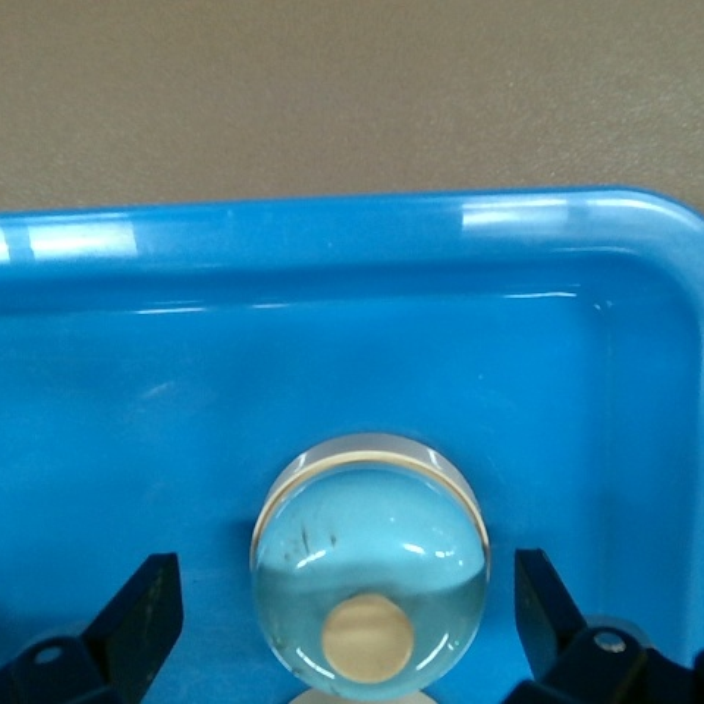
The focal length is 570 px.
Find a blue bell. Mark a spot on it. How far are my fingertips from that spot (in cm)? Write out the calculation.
Where the fingertips would meet: at (347, 560), depth: about 16.4 cm
Blue bell: at (367, 575), depth: about 12.5 cm
Forward = object depth - fingertip depth = 12.5 - 16.4 = -3.9 cm
Right of the fingertips: about 0.7 cm
Down from the fingertips: about -1.1 cm
Distance = sqrt(forward^2 + right^2 + down^2) = sqrt((-3.9)^2 + 0.7^2 + (-1.1)^2) = 4.1 cm
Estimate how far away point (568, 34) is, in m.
0.141
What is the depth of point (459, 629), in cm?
13.2
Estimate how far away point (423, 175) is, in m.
0.147
